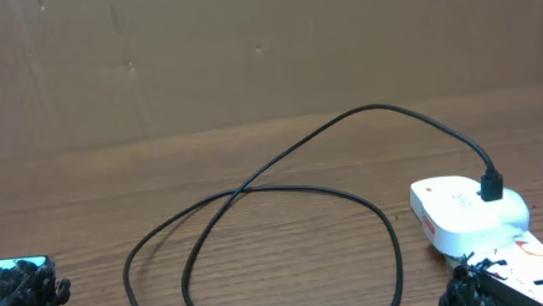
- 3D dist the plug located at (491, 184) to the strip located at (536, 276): 6.6 centimeters
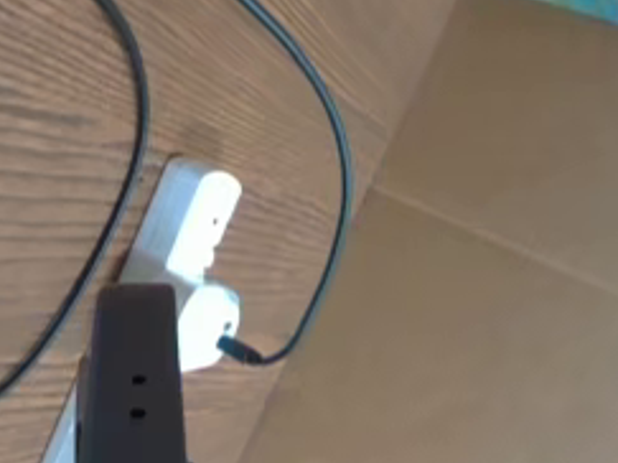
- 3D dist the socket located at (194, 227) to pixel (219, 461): 39.6 centimeters
